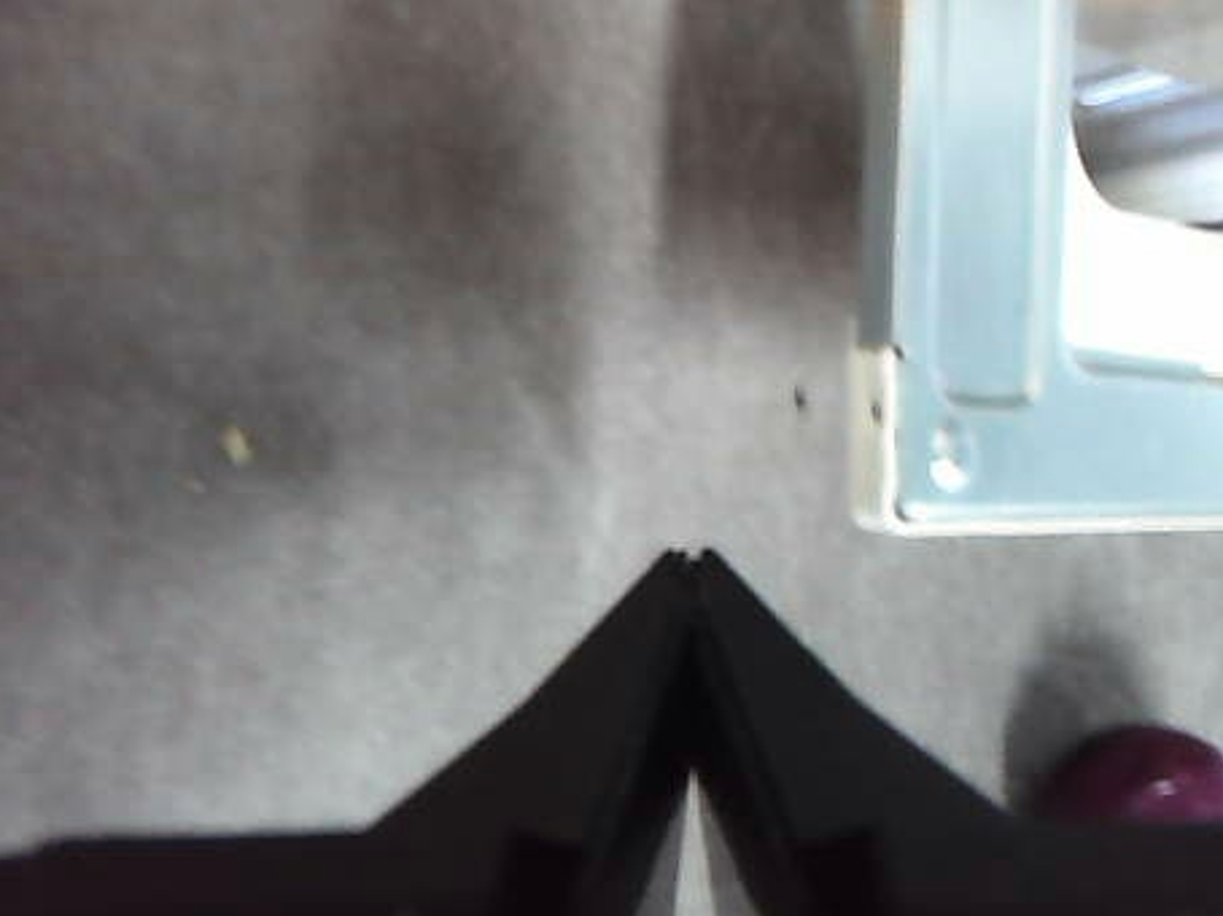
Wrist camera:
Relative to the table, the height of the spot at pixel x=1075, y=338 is 0.050 meters.
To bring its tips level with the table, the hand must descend 0.042 meters.
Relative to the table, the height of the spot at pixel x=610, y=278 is 0.000 meters.
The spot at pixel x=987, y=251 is 0.050 meters above the table.
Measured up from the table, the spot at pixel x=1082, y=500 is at 0.052 meters.
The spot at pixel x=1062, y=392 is 0.051 meters above the table.
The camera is 0.139 meters above the table.
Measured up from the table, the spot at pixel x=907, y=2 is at 0.047 meters.
